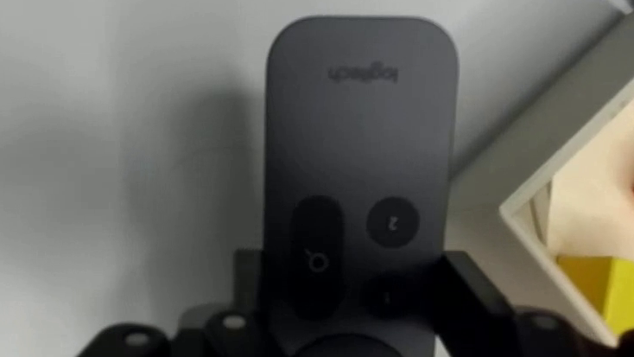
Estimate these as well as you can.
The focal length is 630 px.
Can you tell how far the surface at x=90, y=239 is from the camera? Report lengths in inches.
8.2 inches.
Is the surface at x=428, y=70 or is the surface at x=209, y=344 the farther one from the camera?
The surface at x=428, y=70.
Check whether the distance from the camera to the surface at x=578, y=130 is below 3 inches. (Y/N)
N.
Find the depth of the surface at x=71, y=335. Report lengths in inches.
8.0 inches.
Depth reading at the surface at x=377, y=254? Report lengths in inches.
6.4 inches.
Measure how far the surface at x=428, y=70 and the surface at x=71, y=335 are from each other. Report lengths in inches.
5.6 inches.
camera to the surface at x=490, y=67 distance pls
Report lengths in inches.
10.2 inches.
